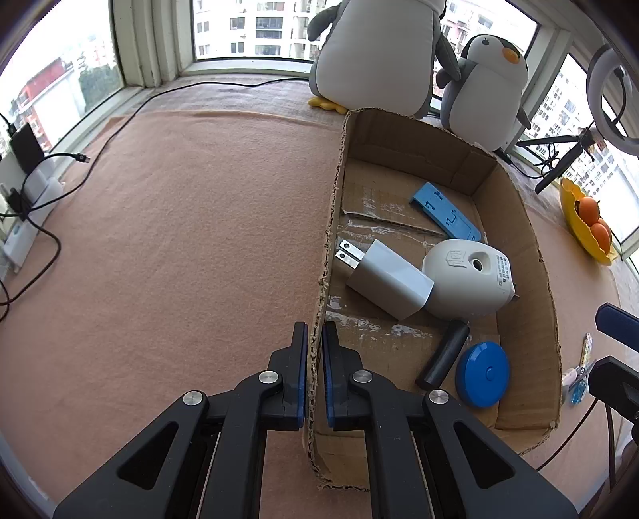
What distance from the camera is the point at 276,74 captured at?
0.343 meters

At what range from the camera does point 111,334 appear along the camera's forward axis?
129 millimetres

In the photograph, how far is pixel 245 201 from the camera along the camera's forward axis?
0.195 m

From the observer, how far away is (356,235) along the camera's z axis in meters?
0.186

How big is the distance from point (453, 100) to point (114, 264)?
18.18 inches

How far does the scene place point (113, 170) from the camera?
0.657ft

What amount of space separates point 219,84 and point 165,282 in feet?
1.215

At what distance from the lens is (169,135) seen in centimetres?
23.4

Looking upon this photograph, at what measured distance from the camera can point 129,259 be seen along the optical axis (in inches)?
6.18

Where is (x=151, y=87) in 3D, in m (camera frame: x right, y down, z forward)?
(-0.333, -0.363, 0.313)

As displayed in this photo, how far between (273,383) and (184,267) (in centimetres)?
12.5

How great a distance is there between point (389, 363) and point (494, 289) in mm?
83

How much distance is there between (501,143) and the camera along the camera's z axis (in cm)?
28.1

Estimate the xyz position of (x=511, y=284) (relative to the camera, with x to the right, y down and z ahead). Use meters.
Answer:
(0.129, 0.012, 0.124)

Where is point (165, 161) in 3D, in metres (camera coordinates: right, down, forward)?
(-0.160, -0.112, 0.211)

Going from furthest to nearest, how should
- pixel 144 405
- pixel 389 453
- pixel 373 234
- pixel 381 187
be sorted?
pixel 381 187
pixel 373 234
pixel 144 405
pixel 389 453

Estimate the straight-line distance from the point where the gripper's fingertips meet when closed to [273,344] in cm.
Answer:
3.3

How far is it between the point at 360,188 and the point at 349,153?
0.152 ft

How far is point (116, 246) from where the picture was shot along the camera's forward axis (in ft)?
0.526

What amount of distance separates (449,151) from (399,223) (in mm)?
102

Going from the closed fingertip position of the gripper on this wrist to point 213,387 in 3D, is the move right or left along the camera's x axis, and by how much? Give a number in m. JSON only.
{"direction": "left", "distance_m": 0.062}

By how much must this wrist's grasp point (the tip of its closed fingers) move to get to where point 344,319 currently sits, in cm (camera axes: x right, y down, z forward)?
(1.9, -0.1, 2.3)

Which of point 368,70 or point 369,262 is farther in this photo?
point 368,70

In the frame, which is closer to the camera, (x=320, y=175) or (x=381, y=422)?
(x=381, y=422)

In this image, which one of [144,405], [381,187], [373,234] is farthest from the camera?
[381,187]

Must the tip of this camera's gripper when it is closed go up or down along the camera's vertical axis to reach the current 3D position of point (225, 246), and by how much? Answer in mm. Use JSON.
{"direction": "up", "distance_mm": 49}

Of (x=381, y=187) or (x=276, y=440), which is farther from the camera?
(x=381, y=187)
